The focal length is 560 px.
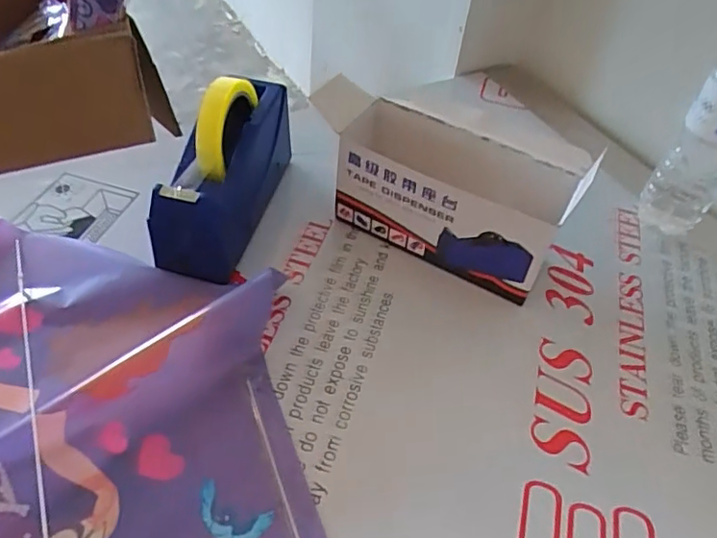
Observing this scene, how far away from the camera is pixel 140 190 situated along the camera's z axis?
0.602 m

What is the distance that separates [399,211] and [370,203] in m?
0.033

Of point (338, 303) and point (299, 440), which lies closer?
point (299, 440)

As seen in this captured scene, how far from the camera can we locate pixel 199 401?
0.434 meters

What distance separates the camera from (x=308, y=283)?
0.536m

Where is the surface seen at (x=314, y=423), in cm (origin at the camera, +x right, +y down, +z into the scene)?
(-3.4, 12.0, 43.8)

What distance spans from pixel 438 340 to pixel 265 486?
190mm

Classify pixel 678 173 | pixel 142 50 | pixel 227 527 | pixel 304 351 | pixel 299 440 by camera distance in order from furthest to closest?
pixel 142 50 → pixel 678 173 → pixel 304 351 → pixel 299 440 → pixel 227 527

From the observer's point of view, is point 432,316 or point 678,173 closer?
point 432,316

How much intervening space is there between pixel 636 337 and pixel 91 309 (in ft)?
1.597

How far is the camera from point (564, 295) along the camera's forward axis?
538mm

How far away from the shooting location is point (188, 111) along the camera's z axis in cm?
143.6

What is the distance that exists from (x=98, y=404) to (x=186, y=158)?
22.7cm

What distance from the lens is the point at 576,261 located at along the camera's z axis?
1.841ft

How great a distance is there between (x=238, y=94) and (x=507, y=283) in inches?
11.84

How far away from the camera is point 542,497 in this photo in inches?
16.15

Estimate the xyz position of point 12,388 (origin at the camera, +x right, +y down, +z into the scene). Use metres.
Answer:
(-0.268, 0.093, 0.438)

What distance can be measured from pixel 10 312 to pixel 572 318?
1.635ft

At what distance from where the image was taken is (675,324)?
0.524m

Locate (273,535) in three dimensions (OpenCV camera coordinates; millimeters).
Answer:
(-57, 180, 381)

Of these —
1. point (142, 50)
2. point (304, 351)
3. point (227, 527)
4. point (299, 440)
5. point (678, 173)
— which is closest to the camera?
point (227, 527)

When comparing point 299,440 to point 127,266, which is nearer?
point 299,440

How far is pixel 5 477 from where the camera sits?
371 mm
